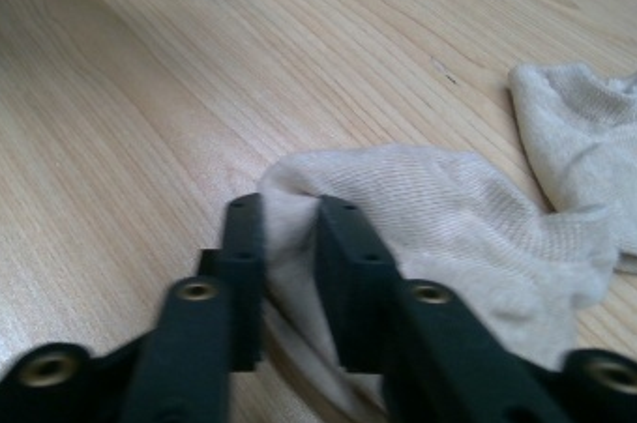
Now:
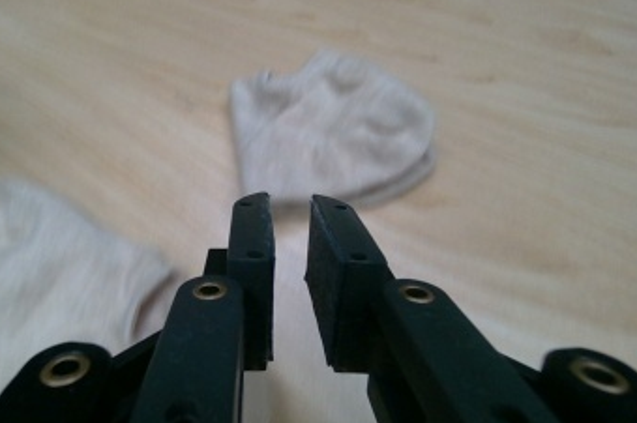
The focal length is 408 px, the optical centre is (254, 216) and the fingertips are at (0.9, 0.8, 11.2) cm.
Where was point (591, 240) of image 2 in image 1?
out of view
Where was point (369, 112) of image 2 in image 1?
out of view
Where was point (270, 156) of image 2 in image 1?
[617, 183]
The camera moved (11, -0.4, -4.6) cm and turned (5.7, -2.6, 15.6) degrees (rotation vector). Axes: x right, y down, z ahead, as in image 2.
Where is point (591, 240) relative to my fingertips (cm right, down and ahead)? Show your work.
In image 1: out of view, so can't triangulate
Depth ~ 16.0 cm
Right of the camera = (x - centre x) * depth / focal length = (591 - 254) * 16.0 / 408 = 13.2 cm
Down from the camera = (y - centre y) * depth / focal length = (240 - 216) * 16.0 / 408 = 0.9 cm
From the fingertips = (right, down, depth) - fingertips = (13.2, 0.9, 16.0) - (0.9, 0.8, 11.2) = (12.3, 0.1, 4.8) cm
Between the fingers? no
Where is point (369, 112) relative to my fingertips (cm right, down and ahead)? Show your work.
In image 1: out of view, so can't triangulate
Depth ~ 17.7 cm
Right of the camera = (x - centre x) * depth / focal length = (369 - 254) * 17.7 / 408 = 5.0 cm
Down from the camera = (y - centre y) * depth / focal length = (112 - 216) * 17.7 / 408 = -4.5 cm
From the fingertips = (right, down, depth) - fingertips = (5.0, -4.5, 17.7) - (0.9, 0.8, 11.2) = (4.1, -5.3, 6.5) cm
Between the fingers? no
